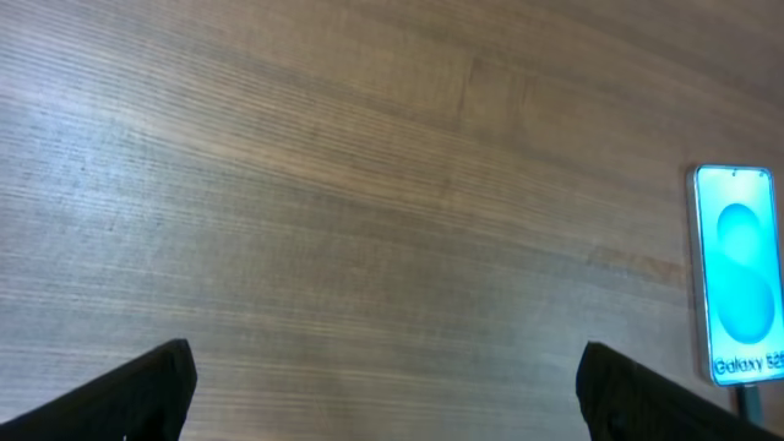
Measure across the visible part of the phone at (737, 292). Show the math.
Real size ≈ 14.6 cm
Opposite edges: (729, 165), (744, 383)
Apparent size = √((744 − 729)² + (383 − 165)²) = 219 px
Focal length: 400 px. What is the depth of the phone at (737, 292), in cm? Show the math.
Depth = focal length × real size ÷ apparent size = 400 × 14.6 ÷ 219 = 26.7 cm
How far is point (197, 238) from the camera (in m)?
0.185
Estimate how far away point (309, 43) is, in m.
0.209
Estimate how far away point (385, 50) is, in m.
0.220
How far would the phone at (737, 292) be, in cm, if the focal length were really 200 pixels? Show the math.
Depth = focal length × real size ÷ apparent size = 200 × 14.6 ÷ 219 = 13.3 cm
